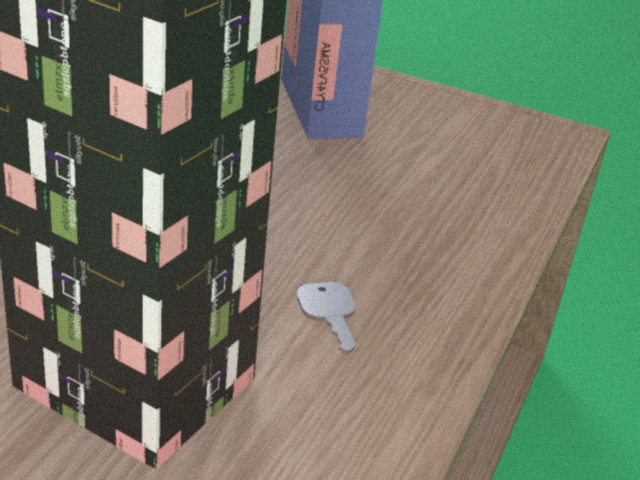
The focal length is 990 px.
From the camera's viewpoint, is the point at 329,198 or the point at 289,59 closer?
the point at 329,198

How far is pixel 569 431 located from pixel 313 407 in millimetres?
363

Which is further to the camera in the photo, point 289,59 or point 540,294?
point 540,294

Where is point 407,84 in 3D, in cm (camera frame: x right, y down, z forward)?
(6.3, -11.3, 71.5)

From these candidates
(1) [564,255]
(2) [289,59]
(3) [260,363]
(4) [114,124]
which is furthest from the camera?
(1) [564,255]

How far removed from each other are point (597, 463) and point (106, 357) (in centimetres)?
44.9

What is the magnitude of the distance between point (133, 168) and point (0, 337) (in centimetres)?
16.4

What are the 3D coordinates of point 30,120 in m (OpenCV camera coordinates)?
(-0.098, -0.041, 0.335)

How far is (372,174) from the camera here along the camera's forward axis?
60.0cm

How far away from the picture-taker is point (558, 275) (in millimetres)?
744

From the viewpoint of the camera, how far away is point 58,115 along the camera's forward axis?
1.069ft

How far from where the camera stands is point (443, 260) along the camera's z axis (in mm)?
530

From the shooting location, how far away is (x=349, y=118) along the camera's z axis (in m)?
0.63

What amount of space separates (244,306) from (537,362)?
0.43 metres

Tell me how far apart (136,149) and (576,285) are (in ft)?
2.12

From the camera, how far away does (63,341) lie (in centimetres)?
38.2

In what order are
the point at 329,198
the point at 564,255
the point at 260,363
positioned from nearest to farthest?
the point at 260,363 → the point at 329,198 → the point at 564,255

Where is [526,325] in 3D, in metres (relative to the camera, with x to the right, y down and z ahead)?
(0.163, 0.067, 0.778)

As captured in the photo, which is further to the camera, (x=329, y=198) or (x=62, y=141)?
(x=329, y=198)

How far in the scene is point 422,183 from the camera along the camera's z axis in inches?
23.50

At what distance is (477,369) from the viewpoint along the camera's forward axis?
0.46 m

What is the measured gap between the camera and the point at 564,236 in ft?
2.38

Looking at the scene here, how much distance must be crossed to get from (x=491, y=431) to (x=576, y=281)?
0.781 ft
